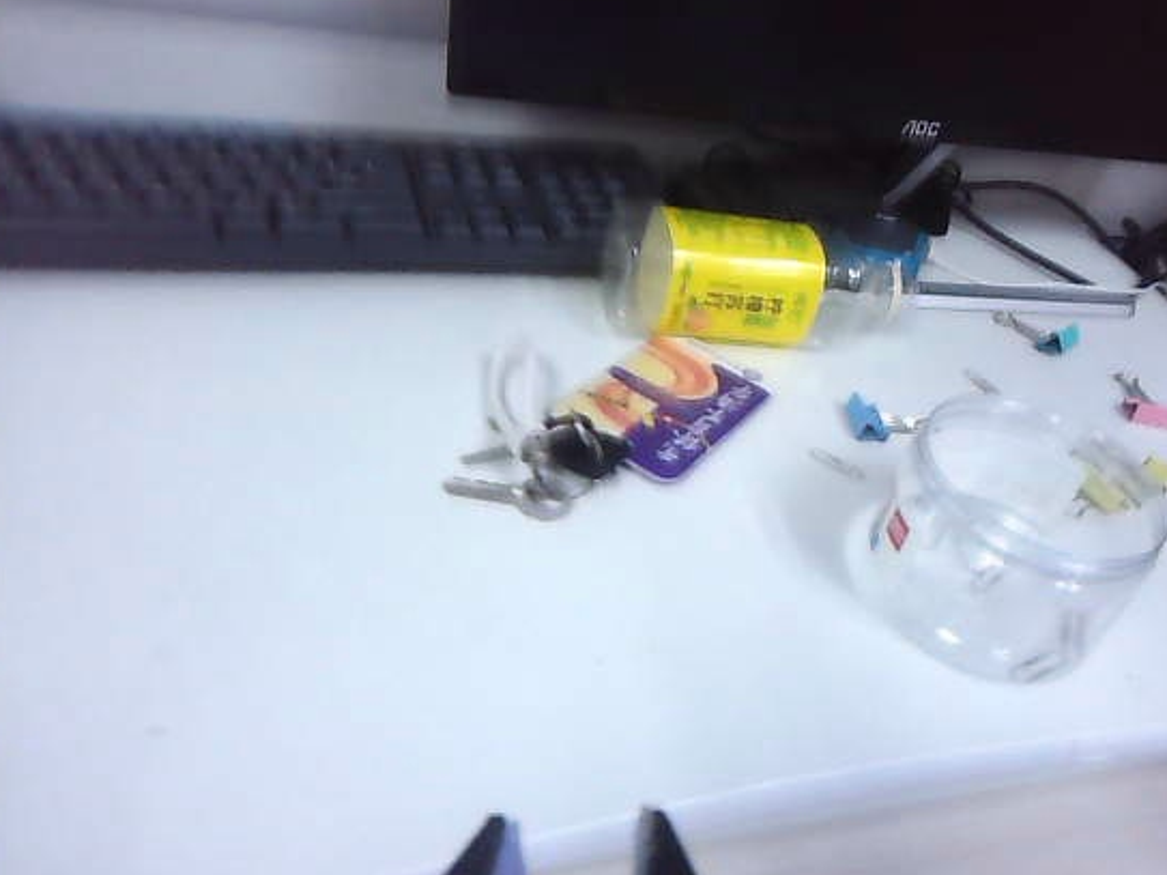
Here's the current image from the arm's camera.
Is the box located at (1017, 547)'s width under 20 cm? Yes
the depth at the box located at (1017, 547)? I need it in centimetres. 34.7 cm
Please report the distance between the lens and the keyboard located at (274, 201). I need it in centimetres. 49.2 cm
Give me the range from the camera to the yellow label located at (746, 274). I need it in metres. 0.488 m
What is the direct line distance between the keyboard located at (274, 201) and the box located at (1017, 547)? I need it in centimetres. 38.8 cm
